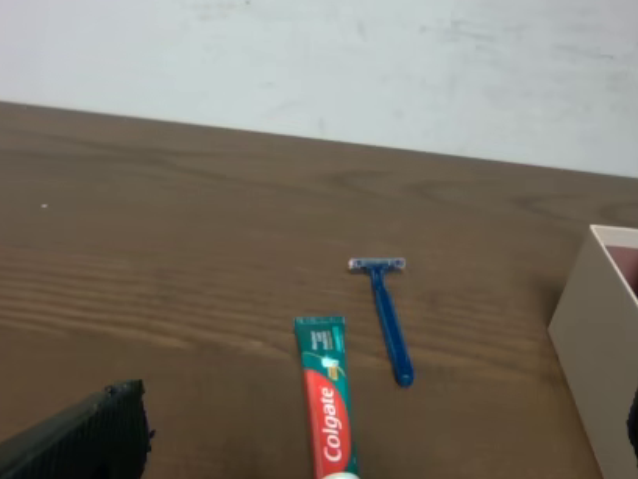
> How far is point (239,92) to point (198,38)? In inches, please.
2.8 inches
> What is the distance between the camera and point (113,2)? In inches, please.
22.1 inches
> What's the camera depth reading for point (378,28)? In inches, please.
21.1 inches
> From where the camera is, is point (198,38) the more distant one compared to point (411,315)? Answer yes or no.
yes
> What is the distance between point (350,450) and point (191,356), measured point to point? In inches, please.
4.8 inches
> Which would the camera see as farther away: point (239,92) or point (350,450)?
point (239,92)
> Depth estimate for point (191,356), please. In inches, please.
12.8 inches
